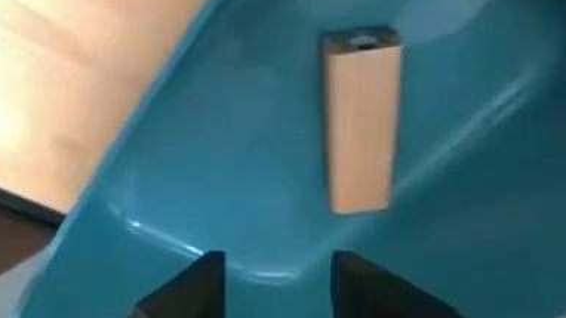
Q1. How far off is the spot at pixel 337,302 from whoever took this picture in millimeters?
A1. approximately 100 millimetres

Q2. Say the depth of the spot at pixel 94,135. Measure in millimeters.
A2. approximately 189 millimetres

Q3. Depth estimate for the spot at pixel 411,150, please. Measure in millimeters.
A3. approximately 199 millimetres

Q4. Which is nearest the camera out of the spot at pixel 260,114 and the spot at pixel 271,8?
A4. the spot at pixel 271,8

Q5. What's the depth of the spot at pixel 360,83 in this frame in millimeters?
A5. approximately 166 millimetres

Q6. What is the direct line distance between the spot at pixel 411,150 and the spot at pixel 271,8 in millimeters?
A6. approximately 81 millimetres

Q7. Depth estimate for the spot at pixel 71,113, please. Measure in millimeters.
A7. approximately 181 millimetres

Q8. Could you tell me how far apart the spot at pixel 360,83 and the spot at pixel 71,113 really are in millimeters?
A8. approximately 110 millimetres

